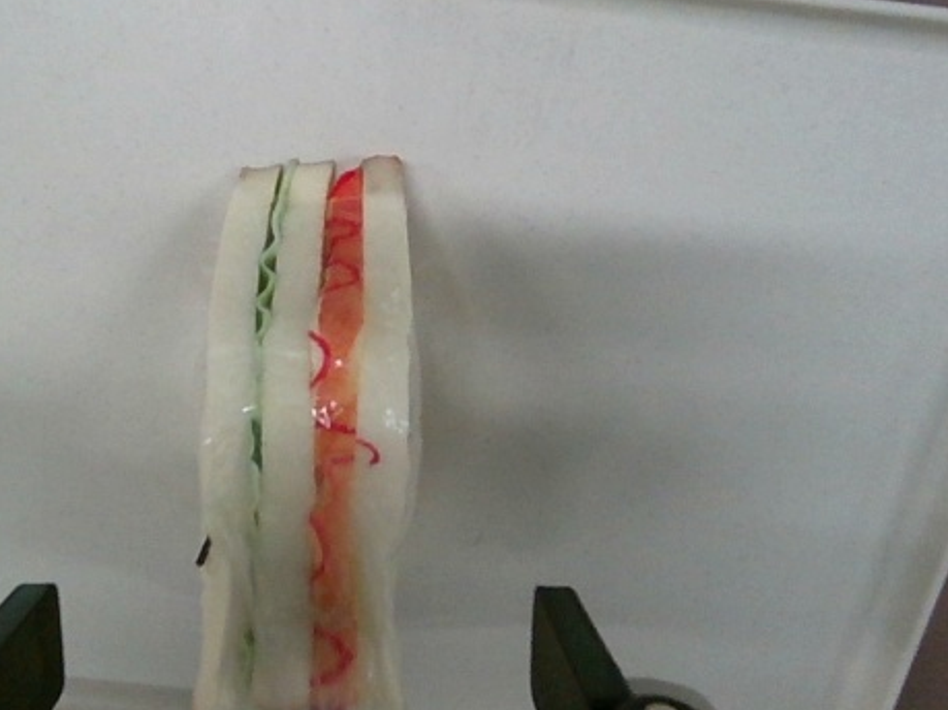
For the sandwich at (312,453), give the up-or-down offset from the gripper's boresight in the wrist image. Round it. -> Up: 3cm.
what is distance of the sandwich at (312,453) to the camera
Round it. -> 17cm.
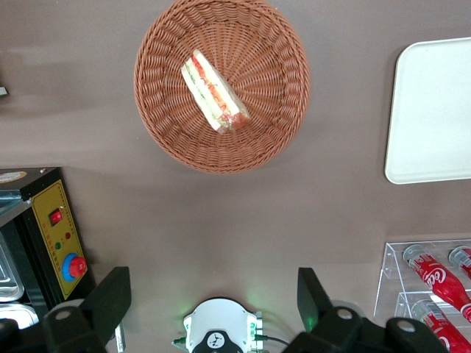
For the sandwich, give the up-or-down offset from the gripper's boresight in the wrist image. Round it. -> Up: 14cm.
what is distance of the basket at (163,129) to the camera
Round it. -> 52cm.
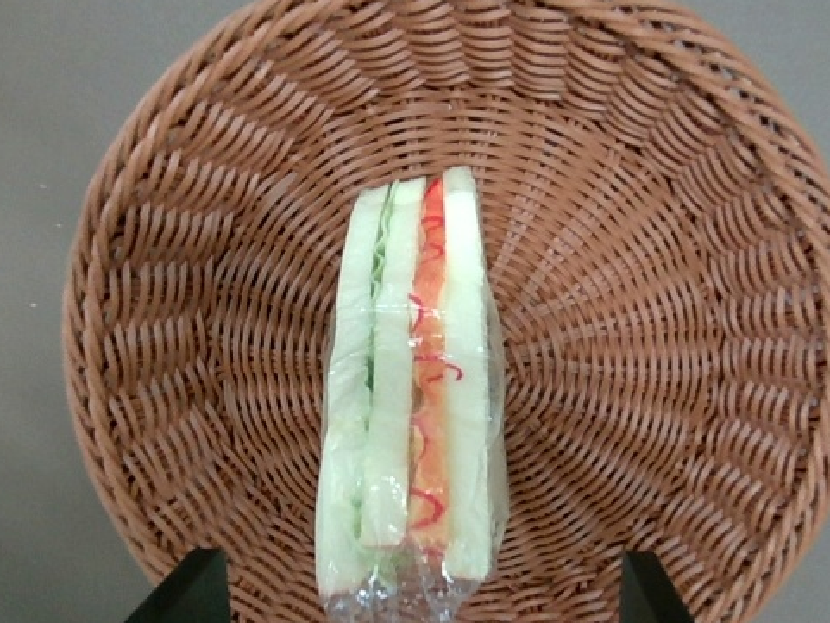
For the basket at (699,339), give the up-or-down offset from the gripper's boresight in the wrist image. Round it. -> Up: 4cm.
what is distance of the sandwich to the camera
Round it. -> 20cm.
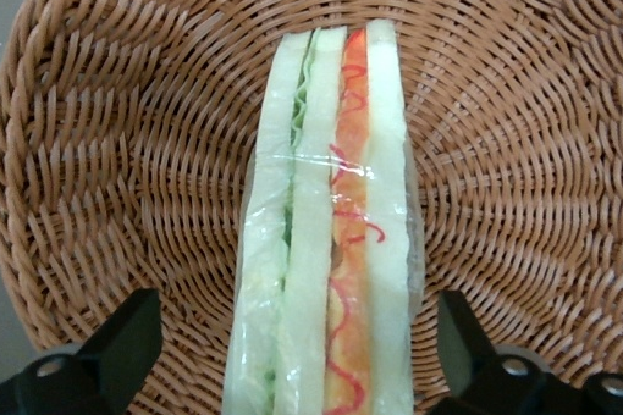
what is distance of the sandwich at (329,261) to the camera
Round it. -> 14cm.
